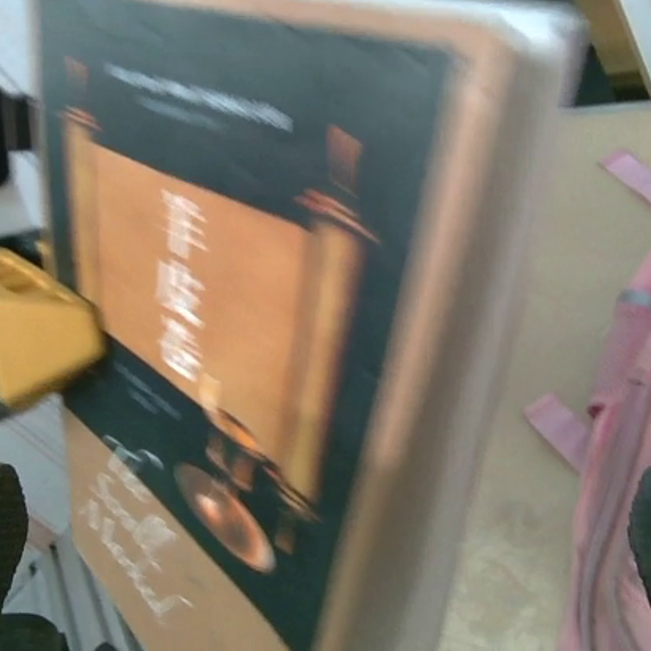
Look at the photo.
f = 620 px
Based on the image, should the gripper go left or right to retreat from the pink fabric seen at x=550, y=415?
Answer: left
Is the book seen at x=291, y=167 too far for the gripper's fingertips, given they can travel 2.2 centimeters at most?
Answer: yes
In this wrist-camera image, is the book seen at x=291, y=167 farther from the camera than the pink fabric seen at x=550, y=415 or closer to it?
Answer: closer
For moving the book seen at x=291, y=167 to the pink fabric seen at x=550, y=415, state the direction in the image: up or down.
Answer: down
